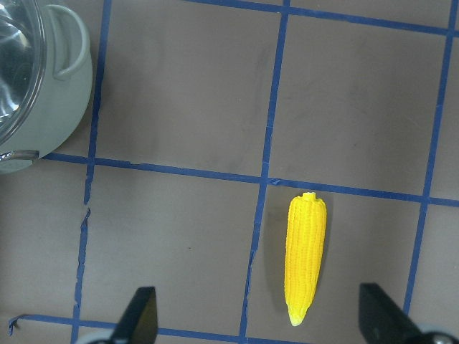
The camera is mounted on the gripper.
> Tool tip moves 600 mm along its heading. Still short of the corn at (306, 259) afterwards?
no
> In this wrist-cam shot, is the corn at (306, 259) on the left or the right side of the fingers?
right
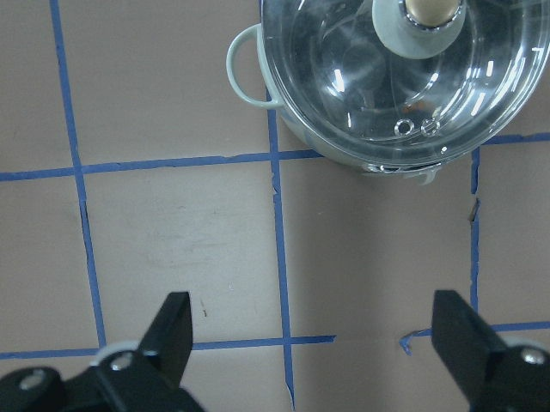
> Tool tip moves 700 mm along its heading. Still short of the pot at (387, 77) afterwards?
no
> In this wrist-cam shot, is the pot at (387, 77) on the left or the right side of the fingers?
right
